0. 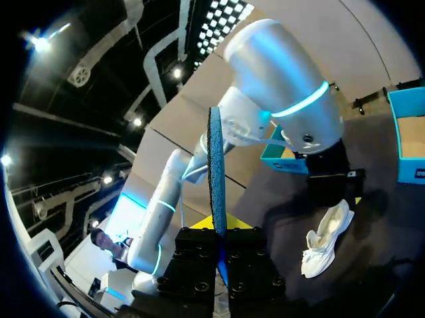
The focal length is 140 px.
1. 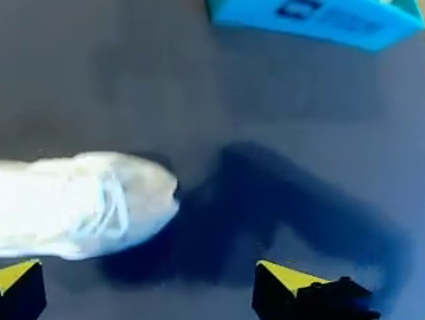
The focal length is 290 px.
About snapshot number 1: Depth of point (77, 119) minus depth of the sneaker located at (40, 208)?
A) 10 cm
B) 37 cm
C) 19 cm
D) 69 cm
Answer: A
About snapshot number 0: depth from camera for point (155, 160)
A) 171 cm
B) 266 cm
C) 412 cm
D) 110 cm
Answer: A
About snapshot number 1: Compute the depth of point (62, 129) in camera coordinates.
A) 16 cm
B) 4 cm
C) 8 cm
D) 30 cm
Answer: D
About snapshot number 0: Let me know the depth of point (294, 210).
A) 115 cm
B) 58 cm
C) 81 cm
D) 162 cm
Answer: B
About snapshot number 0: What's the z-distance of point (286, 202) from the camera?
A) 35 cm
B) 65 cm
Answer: B
